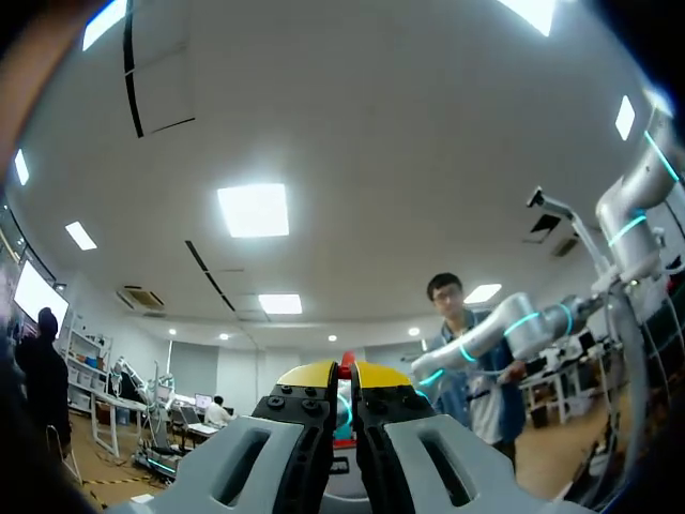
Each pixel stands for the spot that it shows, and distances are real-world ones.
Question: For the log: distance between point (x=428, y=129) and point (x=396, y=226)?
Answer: 1.06 m

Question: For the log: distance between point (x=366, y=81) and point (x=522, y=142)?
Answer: 1.49 m

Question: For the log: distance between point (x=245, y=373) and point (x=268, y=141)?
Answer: 5.10 m

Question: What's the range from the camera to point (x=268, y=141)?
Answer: 1.36 m

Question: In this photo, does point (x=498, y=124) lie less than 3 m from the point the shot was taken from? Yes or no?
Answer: yes

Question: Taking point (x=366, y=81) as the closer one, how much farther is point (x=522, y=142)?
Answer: 0.29 m

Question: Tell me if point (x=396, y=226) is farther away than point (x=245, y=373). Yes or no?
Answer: no

